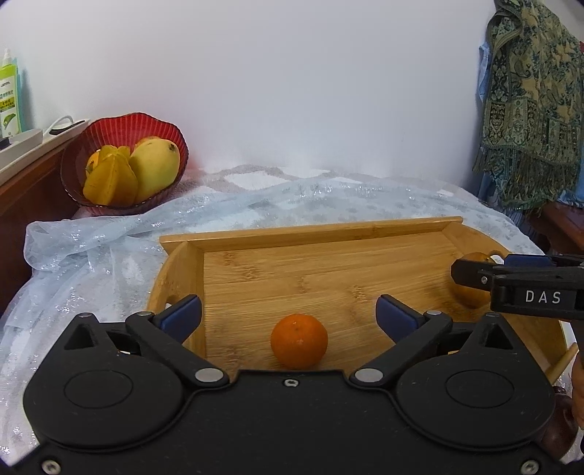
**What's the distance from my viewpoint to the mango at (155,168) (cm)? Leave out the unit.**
33.4

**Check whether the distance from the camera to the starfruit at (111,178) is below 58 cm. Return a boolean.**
True

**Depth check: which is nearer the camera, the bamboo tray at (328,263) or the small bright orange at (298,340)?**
small bright orange

